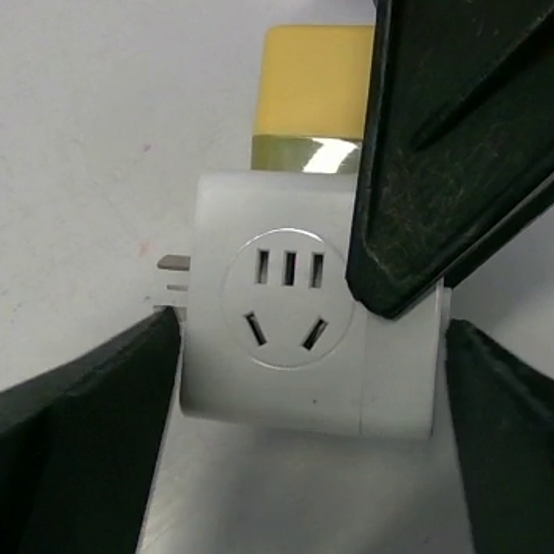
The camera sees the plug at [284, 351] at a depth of 5 in.
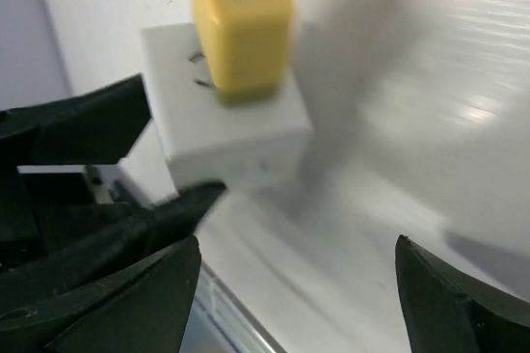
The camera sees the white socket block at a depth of 6 in.
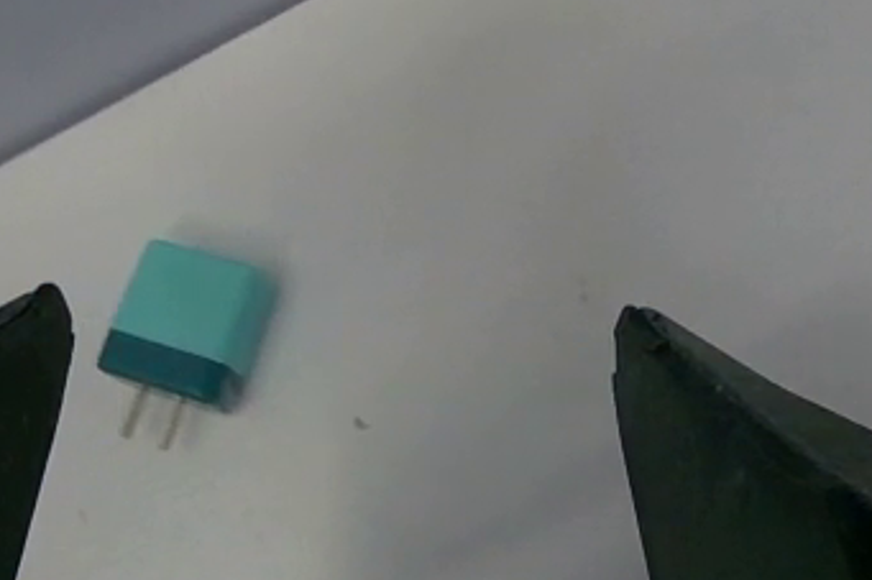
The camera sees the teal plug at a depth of 12 in.
